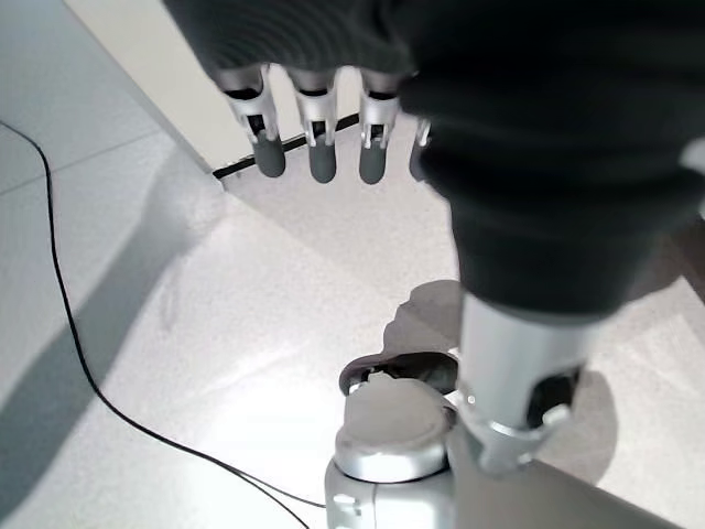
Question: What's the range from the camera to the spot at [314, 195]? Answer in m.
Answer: roughly 0.627 meters

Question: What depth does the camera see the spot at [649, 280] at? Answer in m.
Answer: roughly 0.542 meters

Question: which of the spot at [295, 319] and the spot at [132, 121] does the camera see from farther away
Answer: the spot at [132, 121]

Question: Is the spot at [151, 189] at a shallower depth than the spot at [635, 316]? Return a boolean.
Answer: false

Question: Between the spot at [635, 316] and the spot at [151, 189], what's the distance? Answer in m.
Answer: roughly 0.869 meters

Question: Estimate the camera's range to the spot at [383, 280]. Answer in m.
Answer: roughly 0.581 meters

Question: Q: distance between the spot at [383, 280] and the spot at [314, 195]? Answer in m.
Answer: roughly 0.206 meters

